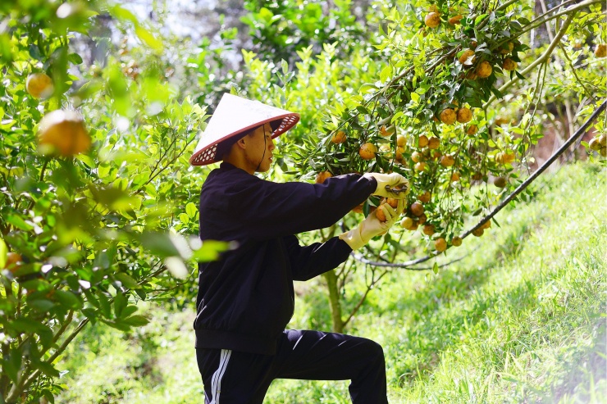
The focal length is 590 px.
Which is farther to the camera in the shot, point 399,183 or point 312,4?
point 312,4

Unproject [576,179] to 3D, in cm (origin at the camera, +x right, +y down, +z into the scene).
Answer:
(247, -21, 537)

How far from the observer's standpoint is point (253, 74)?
399cm

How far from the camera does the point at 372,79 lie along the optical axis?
9.45ft

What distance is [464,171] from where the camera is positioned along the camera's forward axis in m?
3.06

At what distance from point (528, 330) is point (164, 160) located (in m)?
1.86

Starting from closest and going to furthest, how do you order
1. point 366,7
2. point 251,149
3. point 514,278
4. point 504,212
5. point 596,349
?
point 596,349 → point 251,149 → point 514,278 → point 504,212 → point 366,7

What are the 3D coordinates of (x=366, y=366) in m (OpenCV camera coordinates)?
(0.24, 0.64, 2.29)

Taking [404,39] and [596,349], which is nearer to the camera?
[596,349]

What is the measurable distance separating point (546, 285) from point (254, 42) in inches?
122

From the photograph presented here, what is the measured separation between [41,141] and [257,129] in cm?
120

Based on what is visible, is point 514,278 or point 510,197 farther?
point 514,278

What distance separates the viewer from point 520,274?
3791 mm

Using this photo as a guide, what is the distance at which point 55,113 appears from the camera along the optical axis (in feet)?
3.50

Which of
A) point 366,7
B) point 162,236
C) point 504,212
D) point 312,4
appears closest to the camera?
point 162,236

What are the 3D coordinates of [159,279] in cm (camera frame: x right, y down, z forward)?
(-60, 32, 245)

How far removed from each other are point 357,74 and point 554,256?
174 centimetres

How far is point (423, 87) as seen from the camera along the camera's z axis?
2311 millimetres

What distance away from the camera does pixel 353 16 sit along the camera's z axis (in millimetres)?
4895

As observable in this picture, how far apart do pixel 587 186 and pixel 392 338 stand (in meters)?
2.06

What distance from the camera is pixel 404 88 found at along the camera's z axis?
2434 millimetres

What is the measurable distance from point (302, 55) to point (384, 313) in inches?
97.0

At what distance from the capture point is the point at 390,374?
3.61 m
